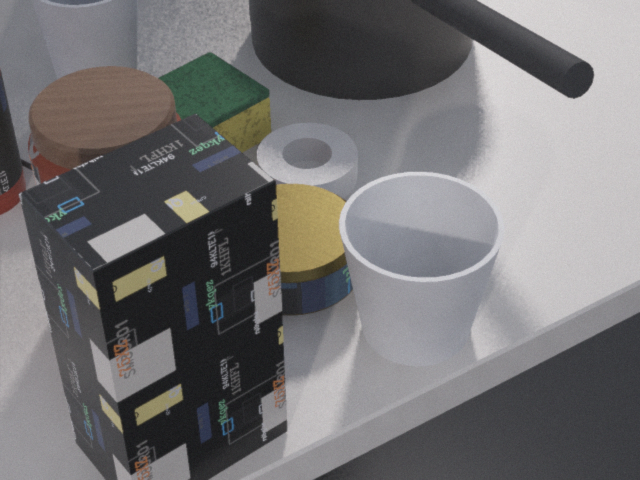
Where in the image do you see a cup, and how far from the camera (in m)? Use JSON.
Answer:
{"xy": [420, 245], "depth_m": 0.718}

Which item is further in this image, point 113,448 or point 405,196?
point 405,196

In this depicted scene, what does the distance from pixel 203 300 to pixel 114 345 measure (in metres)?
0.05

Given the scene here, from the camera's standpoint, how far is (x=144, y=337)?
545 millimetres

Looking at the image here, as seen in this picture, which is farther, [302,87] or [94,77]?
[302,87]

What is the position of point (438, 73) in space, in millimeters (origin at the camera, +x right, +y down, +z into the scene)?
(84, -117, 884)

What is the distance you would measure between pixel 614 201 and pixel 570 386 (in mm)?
1087

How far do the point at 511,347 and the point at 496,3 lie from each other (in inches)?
14.13

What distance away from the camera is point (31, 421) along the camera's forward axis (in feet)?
2.19

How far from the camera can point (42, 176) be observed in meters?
0.63

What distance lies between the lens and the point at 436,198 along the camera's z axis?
2.294ft

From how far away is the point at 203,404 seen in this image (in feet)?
1.97

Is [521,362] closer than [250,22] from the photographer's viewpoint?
Yes

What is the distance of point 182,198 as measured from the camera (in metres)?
0.54

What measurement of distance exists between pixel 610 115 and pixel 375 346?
276 mm

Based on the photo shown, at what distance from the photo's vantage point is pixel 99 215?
20.79 inches

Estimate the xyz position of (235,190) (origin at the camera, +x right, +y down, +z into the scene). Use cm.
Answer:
(-3.6, -2.1, 53.9)

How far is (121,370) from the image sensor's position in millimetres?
548
